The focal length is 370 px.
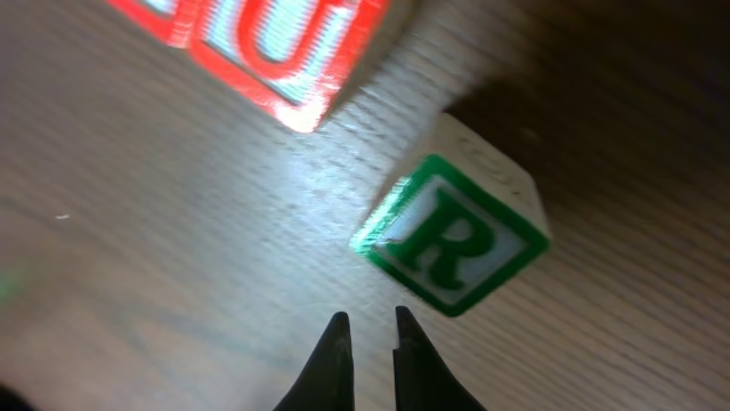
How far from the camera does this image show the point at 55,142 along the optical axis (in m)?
0.133

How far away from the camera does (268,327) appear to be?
0.149 metres

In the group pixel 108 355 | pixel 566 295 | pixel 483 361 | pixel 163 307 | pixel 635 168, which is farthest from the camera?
pixel 108 355

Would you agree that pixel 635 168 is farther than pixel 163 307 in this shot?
No

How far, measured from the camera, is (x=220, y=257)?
13.8cm

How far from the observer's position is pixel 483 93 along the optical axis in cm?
8.8

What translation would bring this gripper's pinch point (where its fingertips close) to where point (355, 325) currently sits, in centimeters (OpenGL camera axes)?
(-0.2, -1.0, -4.1)

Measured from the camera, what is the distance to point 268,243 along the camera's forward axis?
0.128m

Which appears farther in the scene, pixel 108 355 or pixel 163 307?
pixel 108 355

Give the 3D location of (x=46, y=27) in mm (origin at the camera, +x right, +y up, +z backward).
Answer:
(-96, 53, -111)

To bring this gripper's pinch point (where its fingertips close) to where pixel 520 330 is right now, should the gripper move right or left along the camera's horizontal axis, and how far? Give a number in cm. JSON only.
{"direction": "right", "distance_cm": 5.1}

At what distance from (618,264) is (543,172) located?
3.4cm

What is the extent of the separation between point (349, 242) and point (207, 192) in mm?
51

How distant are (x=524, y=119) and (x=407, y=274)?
47 millimetres

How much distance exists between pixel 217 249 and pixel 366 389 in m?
0.083

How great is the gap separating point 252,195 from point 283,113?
5.6cm

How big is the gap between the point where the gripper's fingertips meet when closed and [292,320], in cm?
5.7

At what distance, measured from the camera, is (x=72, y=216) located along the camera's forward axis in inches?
5.90

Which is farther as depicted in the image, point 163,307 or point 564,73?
point 163,307

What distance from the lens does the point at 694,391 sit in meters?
0.111

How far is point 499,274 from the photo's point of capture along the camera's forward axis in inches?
2.83

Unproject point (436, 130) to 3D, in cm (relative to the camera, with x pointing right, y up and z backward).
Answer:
(1.6, 1.6, -8.1)

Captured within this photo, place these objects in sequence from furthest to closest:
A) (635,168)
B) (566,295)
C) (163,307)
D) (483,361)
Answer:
1. (163,307)
2. (483,361)
3. (566,295)
4. (635,168)

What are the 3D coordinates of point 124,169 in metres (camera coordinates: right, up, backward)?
(-0.084, 0.012, -0.130)

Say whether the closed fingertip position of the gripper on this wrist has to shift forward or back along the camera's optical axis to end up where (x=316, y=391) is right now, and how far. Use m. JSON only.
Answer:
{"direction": "back", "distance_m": 0.036}

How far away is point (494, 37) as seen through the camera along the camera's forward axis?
82 mm

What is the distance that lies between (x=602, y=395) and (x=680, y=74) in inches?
4.01
